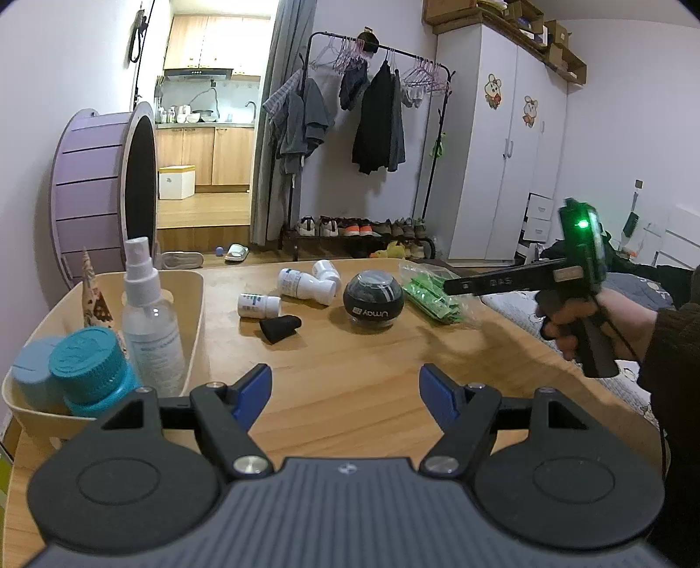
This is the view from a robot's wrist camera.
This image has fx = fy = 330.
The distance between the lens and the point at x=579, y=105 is 76 inches.
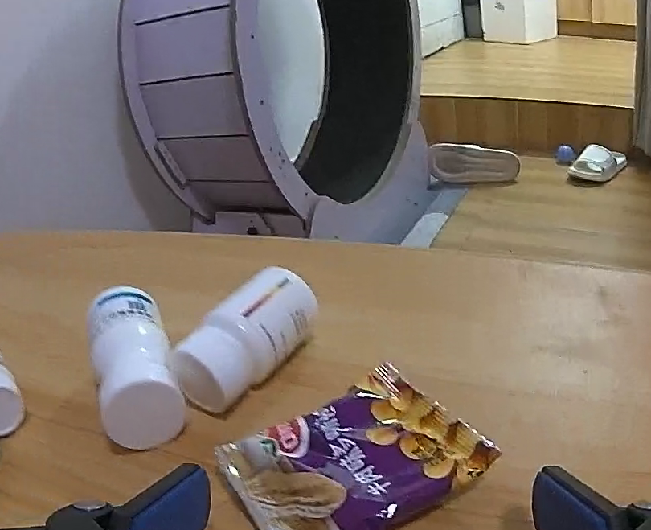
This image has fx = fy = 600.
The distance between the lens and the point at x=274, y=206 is 45 inches.
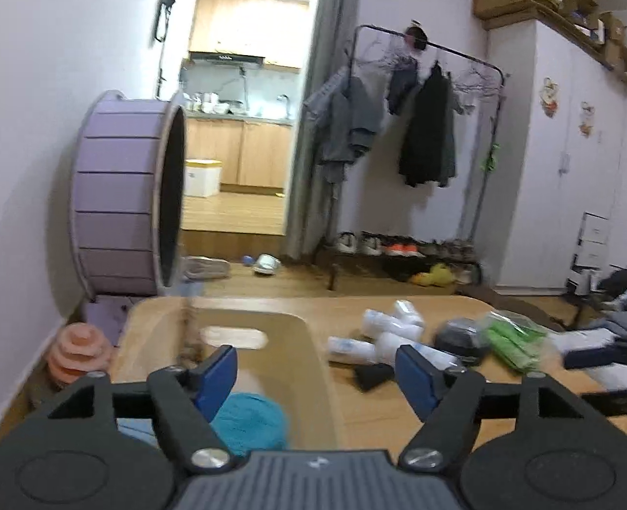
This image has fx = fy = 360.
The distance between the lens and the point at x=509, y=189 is 78 inches.
